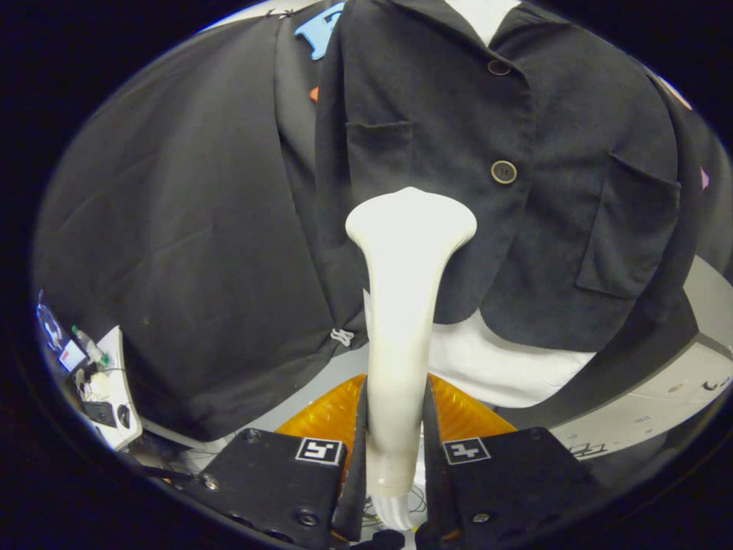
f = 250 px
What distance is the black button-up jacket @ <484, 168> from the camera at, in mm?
170 mm.
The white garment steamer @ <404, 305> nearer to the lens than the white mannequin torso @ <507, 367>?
Yep.
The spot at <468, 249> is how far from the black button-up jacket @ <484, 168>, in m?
0.087 m.
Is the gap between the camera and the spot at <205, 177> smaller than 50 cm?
Nope.
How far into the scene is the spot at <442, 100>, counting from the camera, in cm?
15.4 cm.
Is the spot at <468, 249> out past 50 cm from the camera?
Nope.
